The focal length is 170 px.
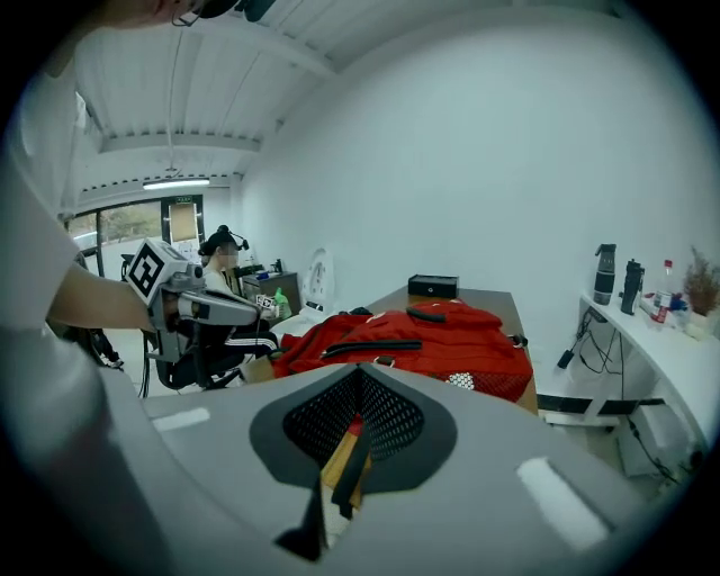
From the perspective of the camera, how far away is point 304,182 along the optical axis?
4.999 ft

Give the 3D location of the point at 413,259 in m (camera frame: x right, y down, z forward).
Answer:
(0.322, -0.157, 1.016)

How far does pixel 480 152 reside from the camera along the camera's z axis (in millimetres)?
626

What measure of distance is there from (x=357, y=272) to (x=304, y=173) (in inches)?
46.47

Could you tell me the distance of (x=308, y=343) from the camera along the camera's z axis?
0.419m

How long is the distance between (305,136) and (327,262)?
137.3cm

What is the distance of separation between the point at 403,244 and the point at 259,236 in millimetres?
2567

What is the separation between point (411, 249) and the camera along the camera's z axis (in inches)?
39.83

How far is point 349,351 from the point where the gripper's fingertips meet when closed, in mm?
199

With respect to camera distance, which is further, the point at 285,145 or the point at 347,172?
the point at 285,145

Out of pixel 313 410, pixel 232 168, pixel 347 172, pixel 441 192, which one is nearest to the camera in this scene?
pixel 313 410

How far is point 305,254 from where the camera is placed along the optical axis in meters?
1.737

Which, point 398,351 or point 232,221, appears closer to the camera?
point 398,351

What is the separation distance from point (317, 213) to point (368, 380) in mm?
1619

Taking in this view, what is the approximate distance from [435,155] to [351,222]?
2.398ft

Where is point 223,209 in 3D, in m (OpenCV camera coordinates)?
(-3.206, -1.745, 3.129)

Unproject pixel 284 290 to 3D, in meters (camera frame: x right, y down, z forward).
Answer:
(-0.910, 0.072, 1.905)

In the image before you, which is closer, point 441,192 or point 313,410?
point 313,410

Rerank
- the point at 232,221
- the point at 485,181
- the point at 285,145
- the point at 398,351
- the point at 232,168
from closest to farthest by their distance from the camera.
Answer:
the point at 398,351
the point at 485,181
the point at 285,145
the point at 232,168
the point at 232,221

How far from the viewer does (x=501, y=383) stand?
0.575 ft

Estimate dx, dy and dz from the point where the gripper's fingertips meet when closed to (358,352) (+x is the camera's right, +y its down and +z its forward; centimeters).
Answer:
(0.2, 6.6, 17.8)

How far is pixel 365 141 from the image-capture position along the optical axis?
1009 mm

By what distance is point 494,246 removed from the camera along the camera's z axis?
0.719m

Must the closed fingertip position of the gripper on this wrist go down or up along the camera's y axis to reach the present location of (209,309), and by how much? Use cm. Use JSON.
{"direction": "up", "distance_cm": 2.2}

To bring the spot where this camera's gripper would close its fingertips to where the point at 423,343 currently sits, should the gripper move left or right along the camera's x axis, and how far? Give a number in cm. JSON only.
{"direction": "right", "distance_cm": 10.5}

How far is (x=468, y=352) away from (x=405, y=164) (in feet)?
3.532

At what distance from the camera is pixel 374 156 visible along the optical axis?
100.4 cm
